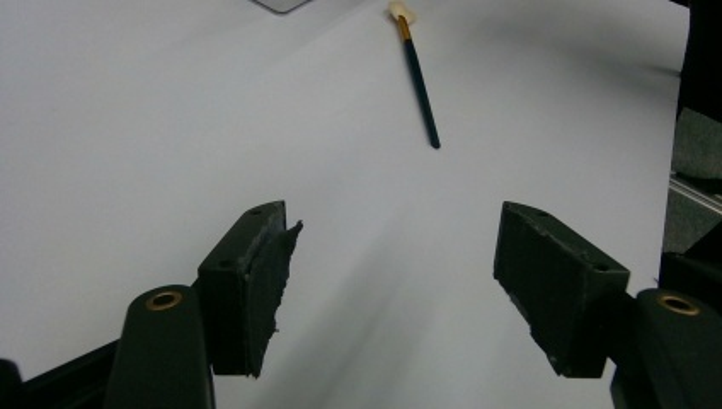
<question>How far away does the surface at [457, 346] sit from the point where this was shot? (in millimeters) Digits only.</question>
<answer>171</answer>
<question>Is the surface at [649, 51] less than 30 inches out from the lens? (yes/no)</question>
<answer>Yes</answer>
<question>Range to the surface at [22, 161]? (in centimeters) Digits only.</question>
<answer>19.0</answer>
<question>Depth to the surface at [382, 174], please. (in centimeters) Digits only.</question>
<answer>22.1</answer>
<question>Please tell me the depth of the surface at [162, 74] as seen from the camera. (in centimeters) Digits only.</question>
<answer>24.0</answer>
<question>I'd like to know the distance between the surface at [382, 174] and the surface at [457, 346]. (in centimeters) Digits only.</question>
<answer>10.3</answer>
